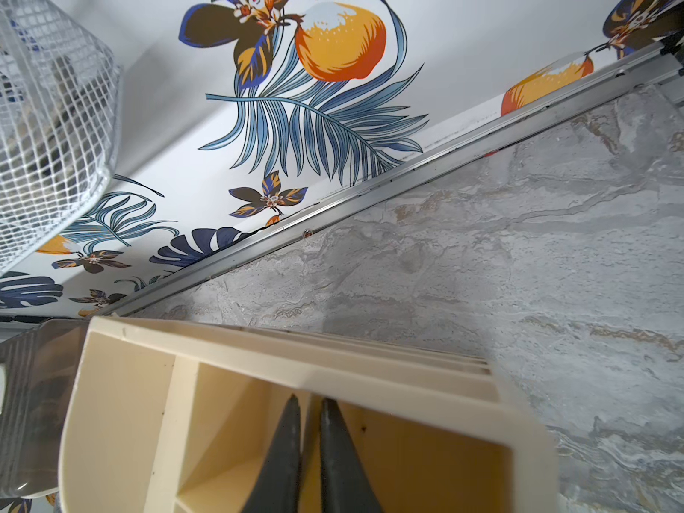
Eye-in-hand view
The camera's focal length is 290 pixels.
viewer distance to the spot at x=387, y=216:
40.0cm
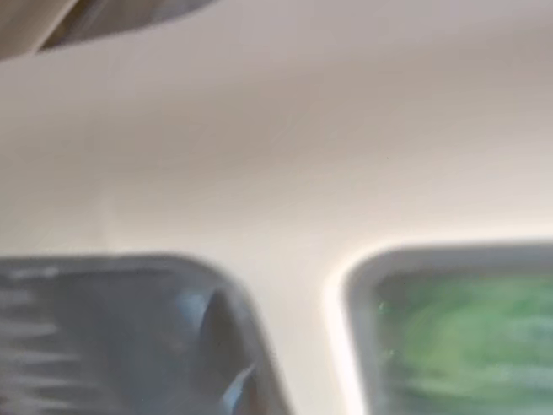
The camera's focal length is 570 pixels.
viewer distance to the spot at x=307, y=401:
6.4cm
